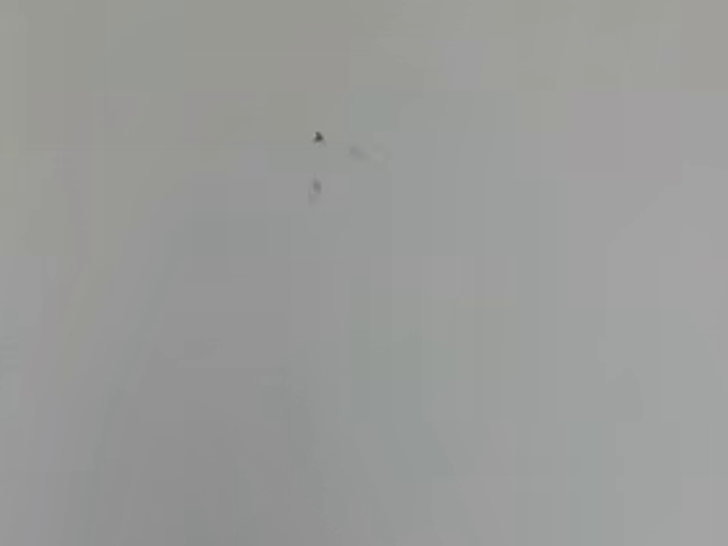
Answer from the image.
<question>What's the camera's distance to the point at column 268, row 492? I need it in centimeters.</question>
<answer>Roughly 49.5 cm</answer>
<question>Please compute the straight-line distance between the point at column 268, row 492 and the point at column 555, row 534. I need it in centimeters.</question>
<answer>Roughly 9.1 cm</answer>
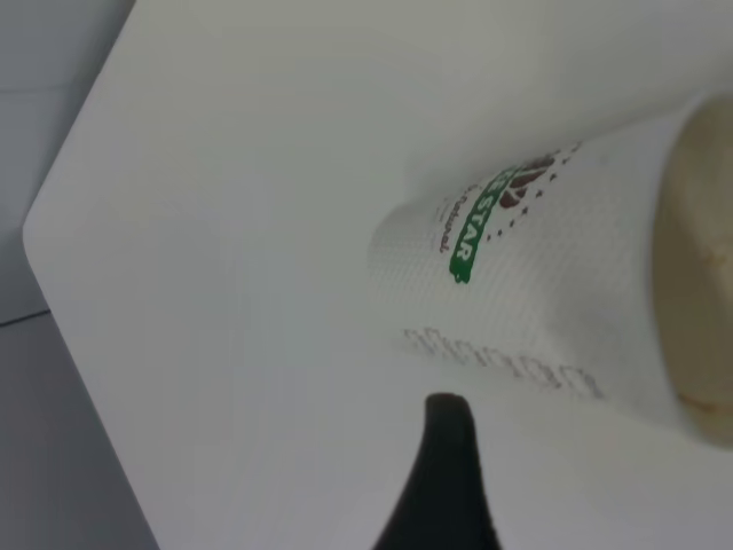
<question>What's the camera's distance to the point at column 52, row 461? I need it in centimeters.</question>
<answer>Roughly 65.1 cm</answer>
<question>Please compute the straight-line distance between the point at column 100, row 156 and the point at column 42, row 275. I need it in centimeters.</question>
<answer>Roughly 16.2 cm</answer>
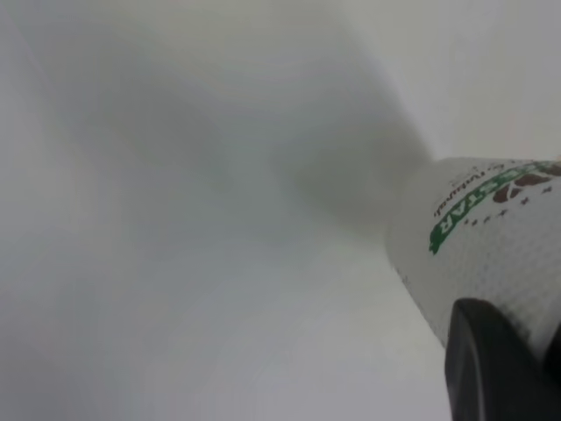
<question>What's the camera's distance to the point at column 191, row 136? I need it in centimeters.</question>
<answer>Roughly 25.0 cm</answer>
<question>Please compute the straight-line distance between the point at column 199, row 334 and the point at column 33, row 267. I need it in centimeters.</question>
<answer>Roughly 8.2 cm</answer>
